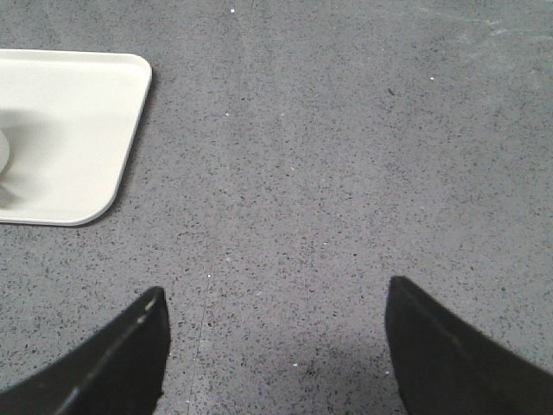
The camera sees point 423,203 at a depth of 38.7 cm.
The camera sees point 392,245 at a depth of 36.2 cm.
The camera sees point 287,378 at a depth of 30.5 cm.
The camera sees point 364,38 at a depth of 51.9 cm.
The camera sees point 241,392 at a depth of 30.0 cm.
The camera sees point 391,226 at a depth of 37.4 cm.
